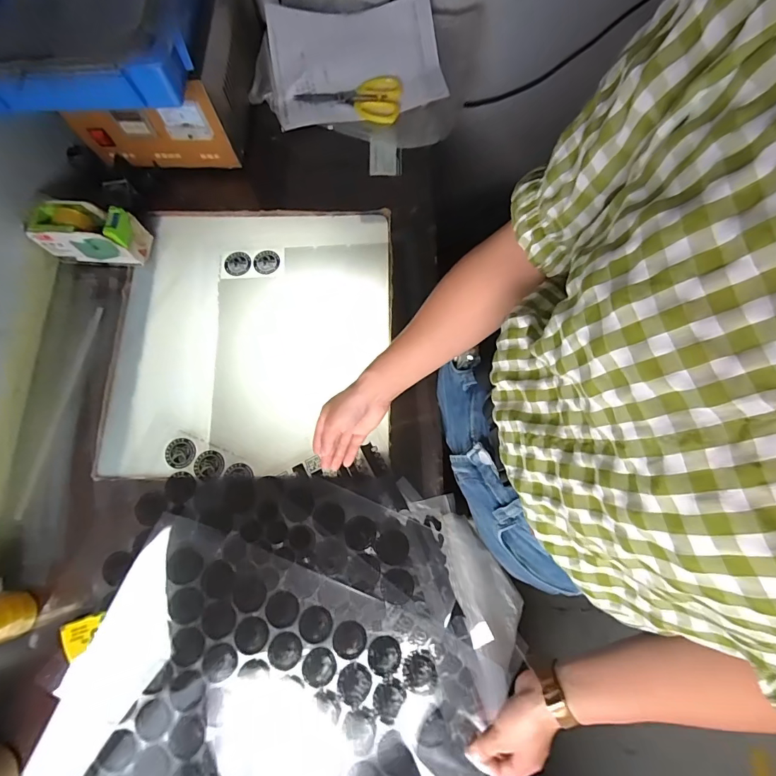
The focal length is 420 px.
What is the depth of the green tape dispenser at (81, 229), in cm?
60.4
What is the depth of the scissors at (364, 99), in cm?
70.7
